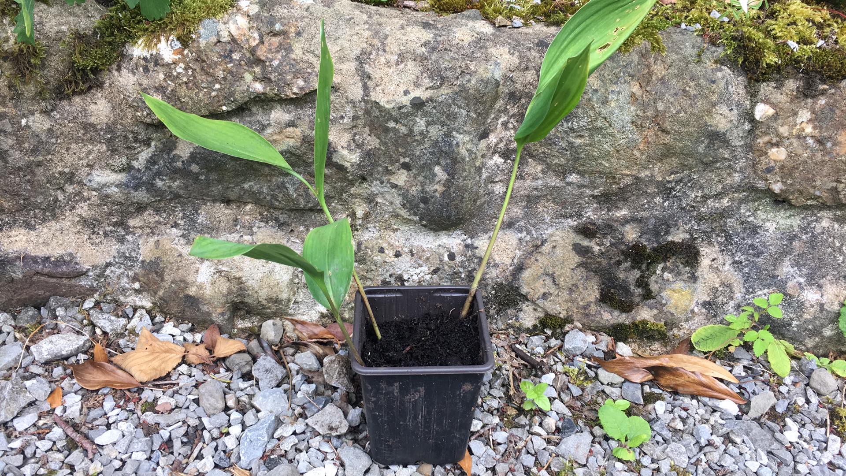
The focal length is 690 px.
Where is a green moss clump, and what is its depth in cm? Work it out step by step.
Pixel: (639, 331)
Edges: (608, 331), (666, 331)
Apparent span = 666 - 608 = 58 px
Physical span: about 5.0 cm
Depth = focal length * physical span / apparent span = 690 * 5.0 / 58 = 59.5 cm
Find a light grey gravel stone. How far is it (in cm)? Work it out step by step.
Pixel: (59, 347)
Edges: (30, 352), (90, 340)
Apparent span = sqrt((90 - 30)^2 + (352 - 340)^2) = 61 px
Physical span: about 4.8 cm
Depth = focal length * physical span / apparent span = 690 * 4.8 / 61 = 54.3 cm
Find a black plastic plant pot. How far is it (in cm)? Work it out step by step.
Pixel: (420, 391)
Edges: (416, 286), (421, 461)
Apparent span = sqrt((421 - 416)^2 + (461 - 286)^2) = 175 px
Physical span: about 12.0 cm
Depth = focal length * physical span / apparent span = 690 * 12.0 / 175 = 47.3 cm
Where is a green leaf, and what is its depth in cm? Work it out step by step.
Pixel: (321, 114)
Edges: (321, 20), (321, 206)
Apparent span = 206 - 20 = 186 px
Physical span: about 10.8 cm
Depth = focal length * physical span / apparent span = 690 * 10.8 / 186 = 40.1 cm
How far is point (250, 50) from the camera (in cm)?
50.2
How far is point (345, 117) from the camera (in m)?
0.53
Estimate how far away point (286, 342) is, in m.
0.59
